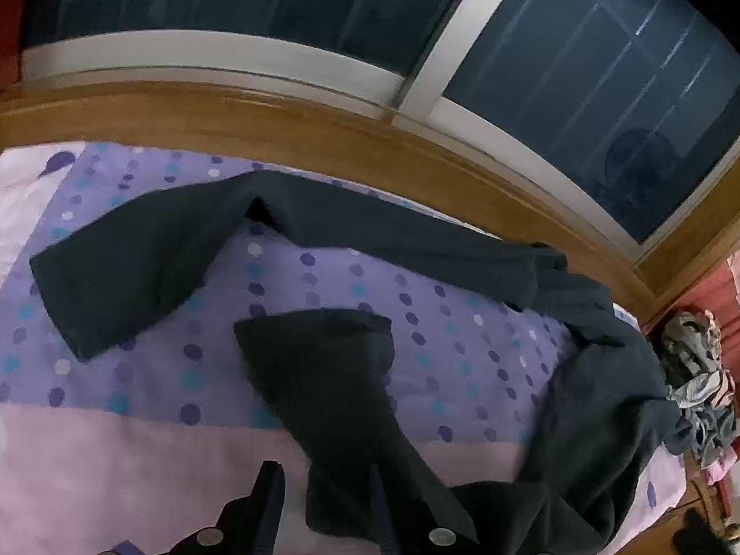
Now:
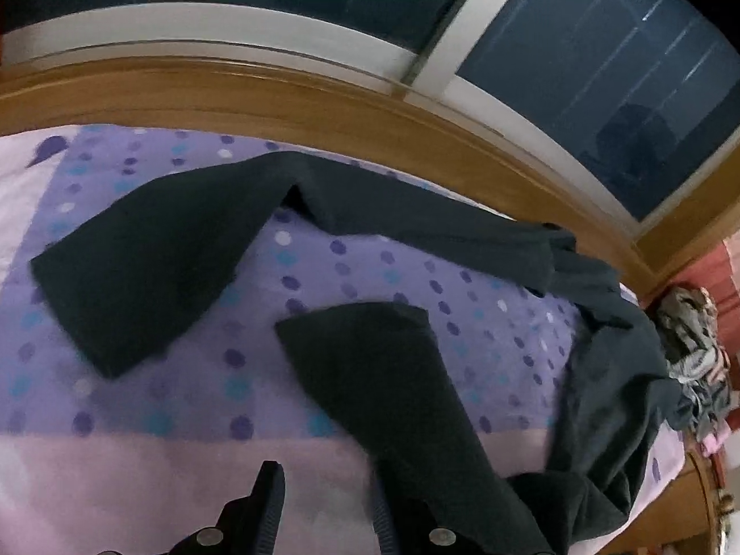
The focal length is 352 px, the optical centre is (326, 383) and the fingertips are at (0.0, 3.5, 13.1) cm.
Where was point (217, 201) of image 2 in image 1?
[195, 215]
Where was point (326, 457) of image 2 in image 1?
[265, 449]
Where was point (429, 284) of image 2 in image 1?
[398, 296]
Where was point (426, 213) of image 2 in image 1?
[403, 230]
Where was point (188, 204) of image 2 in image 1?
[170, 216]
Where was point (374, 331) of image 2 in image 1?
[329, 335]
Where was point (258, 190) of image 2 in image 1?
[228, 205]
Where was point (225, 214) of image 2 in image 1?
[198, 226]
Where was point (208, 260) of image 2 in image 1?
[178, 266]
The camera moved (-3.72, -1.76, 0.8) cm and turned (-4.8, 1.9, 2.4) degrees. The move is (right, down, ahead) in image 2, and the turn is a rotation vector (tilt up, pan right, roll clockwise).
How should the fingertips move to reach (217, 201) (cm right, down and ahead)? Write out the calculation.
Match in image 1: (195, 215)
Lens distortion: too large to triangulate
Depth ~ 20.8 cm
Right of the camera ~ -7.4 cm
Down from the camera ~ -12.3 cm
Offset = (right, down, depth) - fingertips = (-7.4, -12.3, 20.8) - (0.0, 3.5, 13.1) = (-7.4, -15.8, 7.7) cm
Between the fingers? no
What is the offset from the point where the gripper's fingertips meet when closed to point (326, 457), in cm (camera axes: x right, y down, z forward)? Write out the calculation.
Match in image 1: (265, 449)
Lens distortion: small
With the camera's turn undone = (265, 449) rotated by (4.8, -1.9, -2.4) degrees = (256, 422)
Disparity in x = 256 - 326 = -70 px
Pixels from centre = 256 - 326 = -70 px
Depth = (focal length * move right - pixels from centre * move ahead) / disparity = (352 * (-3.72) - (-70) * 0.8) / (-70) = (-1309.44 - (-56)) / (-70) = -1253.44 / (-70) = 17.9 cm
Right of the camera = (x - centre x) * depth / focal length = (326 - 326) * 17.9 / 352 = 0.0 cm
Down from the camera = (y - centre y) * depth / focal length = (457 - 383) * 17.9 / 352 = 3.8 cm
Offset = (right, down, depth) - fingertips = (0.0, 3.8, 17.9) - (0.0, 3.5, 13.1) = (0.0, 0.3, 4.8) cm
Between the fingers? no
